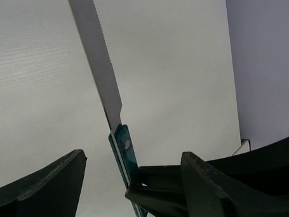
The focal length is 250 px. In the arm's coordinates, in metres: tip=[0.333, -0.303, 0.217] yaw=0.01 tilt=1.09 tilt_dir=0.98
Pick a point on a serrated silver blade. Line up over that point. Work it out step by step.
Serrated silver blade: pixel (96, 50)
Spot straight below the gripper: (128, 154)
Gap right in the picture ~ -0.041 m
Gap up in the picture ~ 0.051 m
Picture right, in the arm's axes = (cos(yaw), sin(yaw)) = (cos(0.01), sin(0.01)) = (1.000, 0.010)
Picture up, in the arm's axes = (-sin(yaw), cos(yaw)) = (-0.010, 1.000)
Move = gap right * picture right + gap up * picture up = -0.041 * (1.000, 0.010) + 0.051 * (-0.010, 1.000) = (-0.042, 0.051) m
Goal = tip + move = (0.333, -0.303) + (-0.042, 0.051) = (0.291, -0.252) m
Distance to move = sqrt((-0.042)**2 + 0.051**2) = 0.066 m
Lined up before the move (within 0.02 m)? 0.066 >= 0.02, so no
